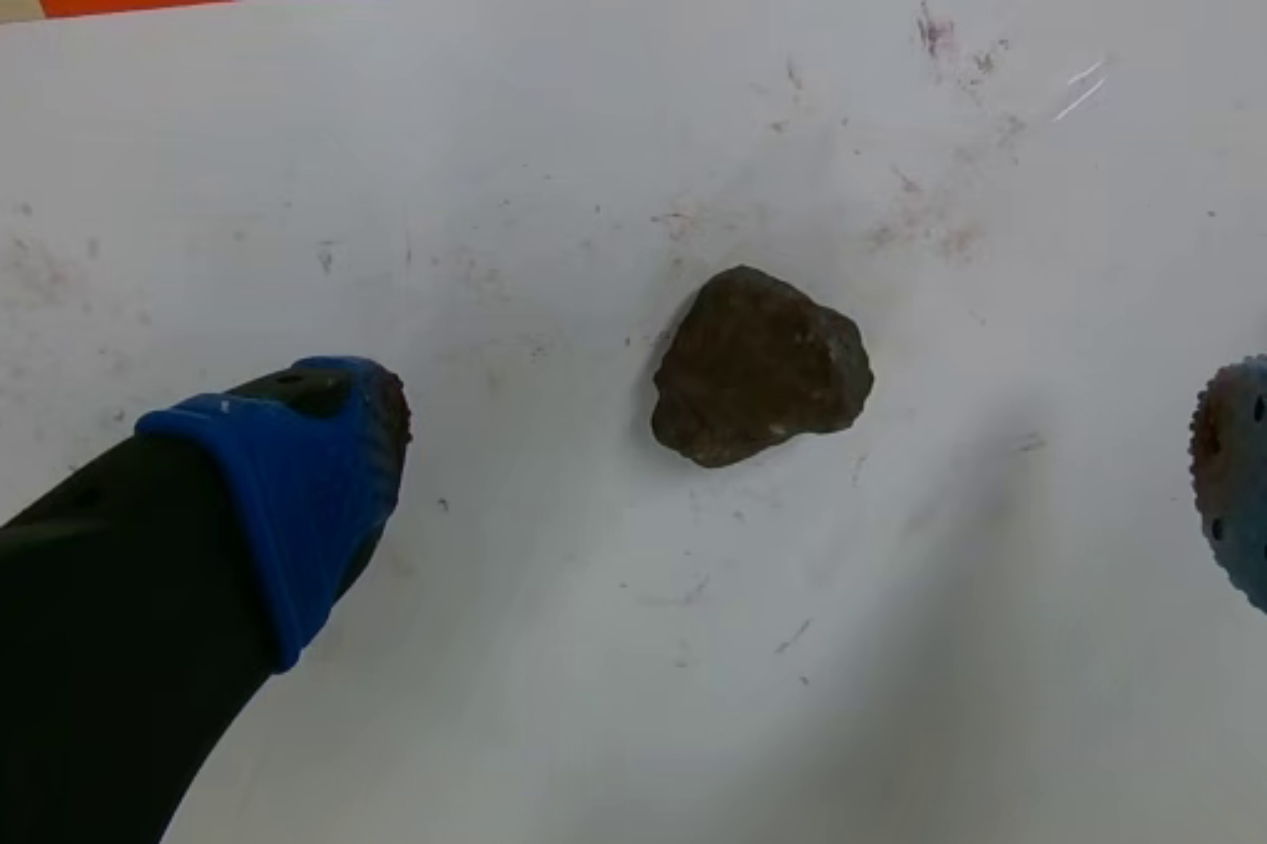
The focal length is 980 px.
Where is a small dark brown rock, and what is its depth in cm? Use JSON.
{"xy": [757, 364], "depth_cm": 12.2}
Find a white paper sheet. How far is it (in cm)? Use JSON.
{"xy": [660, 787], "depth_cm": 15.9}
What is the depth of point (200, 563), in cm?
8.2
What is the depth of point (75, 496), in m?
0.076
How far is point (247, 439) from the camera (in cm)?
8.6
